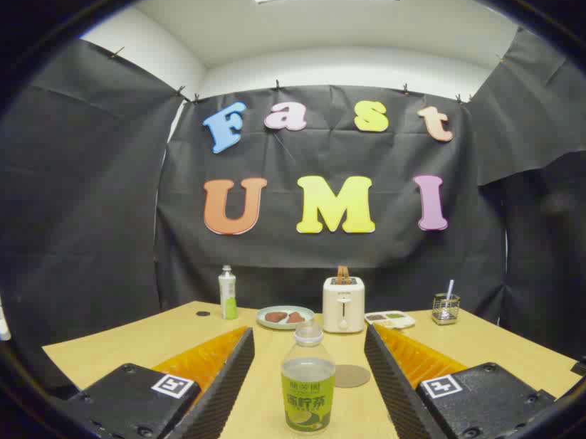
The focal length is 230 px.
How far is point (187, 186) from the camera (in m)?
0.98
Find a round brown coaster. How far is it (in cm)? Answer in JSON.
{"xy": [351, 376], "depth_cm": 35.8}
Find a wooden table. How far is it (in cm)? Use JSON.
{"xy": [136, 344], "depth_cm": 36.3}
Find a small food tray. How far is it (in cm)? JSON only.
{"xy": [390, 319], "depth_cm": 67.7}
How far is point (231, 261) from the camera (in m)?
0.95
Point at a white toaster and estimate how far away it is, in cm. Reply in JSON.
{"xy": [343, 304], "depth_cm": 61.9}
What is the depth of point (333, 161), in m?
1.00
